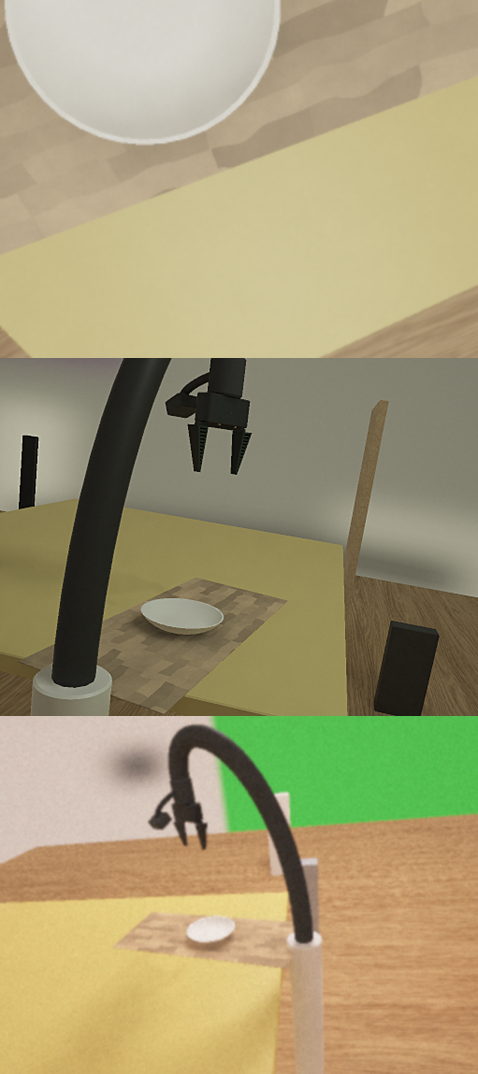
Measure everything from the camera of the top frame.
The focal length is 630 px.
Query: Camera distance of the bowl @ 142,5? In cm, please.
Result: Roughly 33.5 cm from the viewpoint.
Query: Is the spot at pixel 228,355 nearer to the point the photo was taken from than the spot at pixel 292,63? Reply YES or NO.
Result: NO
Query: Is the spot at pixel 451,216 in front of the spot at pixel 401,42, as seen from the camera? Reply YES or NO.
Result: NO
Query: Camera-to-spot at pixel 404,232 range? In cm, please.
Result: 42.3 cm or so.
